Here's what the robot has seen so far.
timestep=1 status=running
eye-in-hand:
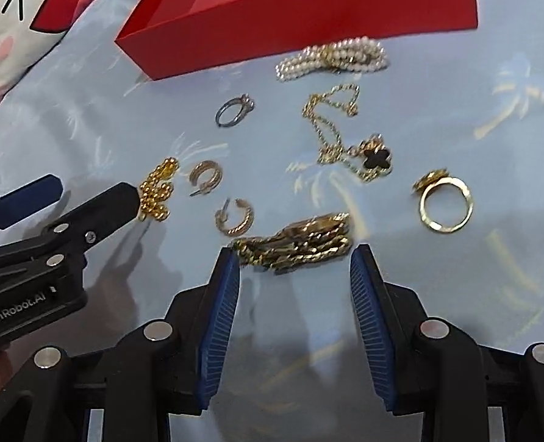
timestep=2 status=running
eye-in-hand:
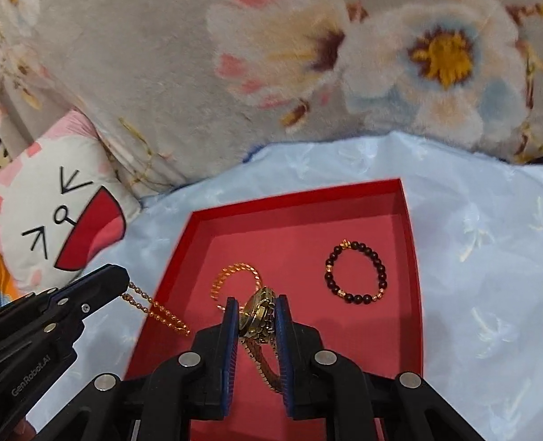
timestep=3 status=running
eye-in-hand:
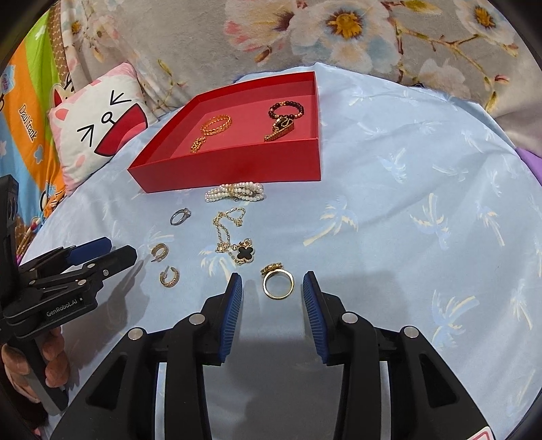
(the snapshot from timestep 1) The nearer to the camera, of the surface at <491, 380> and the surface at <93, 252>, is the surface at <491, 380>.
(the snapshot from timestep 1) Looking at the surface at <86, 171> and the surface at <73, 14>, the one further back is the surface at <73, 14>.
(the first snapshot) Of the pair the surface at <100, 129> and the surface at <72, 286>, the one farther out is the surface at <100, 129>.
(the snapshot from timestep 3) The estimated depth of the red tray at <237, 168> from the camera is 7.9 in.
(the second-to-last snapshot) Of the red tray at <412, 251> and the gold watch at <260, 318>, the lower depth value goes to the gold watch.
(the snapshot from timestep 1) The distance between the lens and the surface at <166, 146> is 8.8 in.
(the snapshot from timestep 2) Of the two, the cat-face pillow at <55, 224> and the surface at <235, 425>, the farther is the cat-face pillow at <55, 224>.
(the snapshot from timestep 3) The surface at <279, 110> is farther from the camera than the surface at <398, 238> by 6.8 in.
